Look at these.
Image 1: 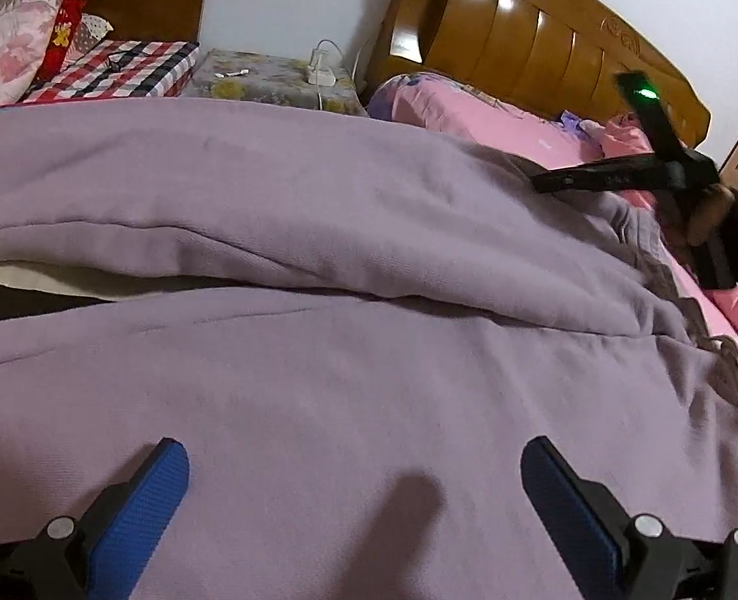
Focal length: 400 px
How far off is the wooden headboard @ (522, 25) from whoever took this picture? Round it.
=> about 1.06 m
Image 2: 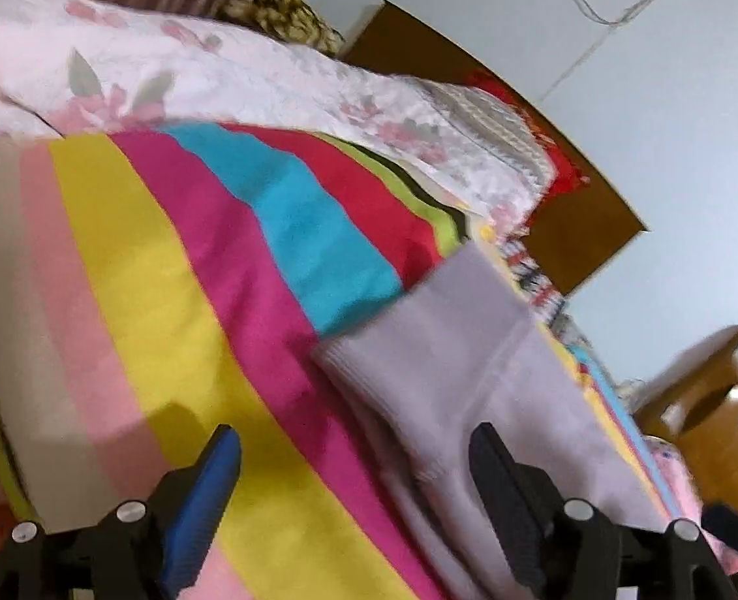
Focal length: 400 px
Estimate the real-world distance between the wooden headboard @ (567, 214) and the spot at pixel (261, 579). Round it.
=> about 1.54 m
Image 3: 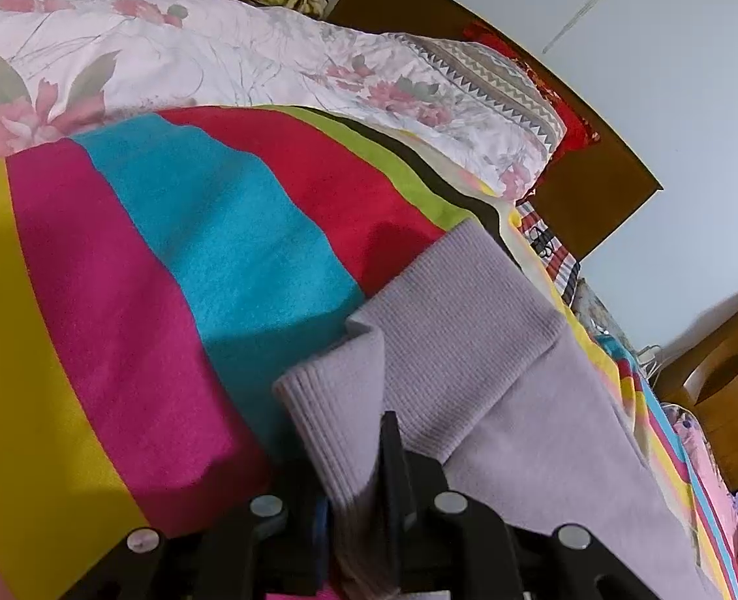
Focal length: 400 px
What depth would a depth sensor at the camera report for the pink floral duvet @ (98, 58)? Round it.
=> about 0.25 m
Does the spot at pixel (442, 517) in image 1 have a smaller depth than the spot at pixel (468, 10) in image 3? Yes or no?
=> yes
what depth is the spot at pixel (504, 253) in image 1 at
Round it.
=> about 0.23 m
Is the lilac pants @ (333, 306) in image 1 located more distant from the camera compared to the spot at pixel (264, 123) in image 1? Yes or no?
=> no
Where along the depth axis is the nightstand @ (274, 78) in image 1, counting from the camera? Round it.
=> about 0.98 m
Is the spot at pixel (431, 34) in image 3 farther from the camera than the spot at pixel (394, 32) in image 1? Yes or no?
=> yes
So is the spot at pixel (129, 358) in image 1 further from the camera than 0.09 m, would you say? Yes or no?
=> yes
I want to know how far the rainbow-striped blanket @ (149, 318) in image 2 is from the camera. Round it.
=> about 0.14 m
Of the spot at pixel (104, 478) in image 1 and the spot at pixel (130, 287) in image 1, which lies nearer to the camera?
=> the spot at pixel (104, 478) in image 1
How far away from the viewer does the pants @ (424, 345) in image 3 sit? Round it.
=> about 0.13 m
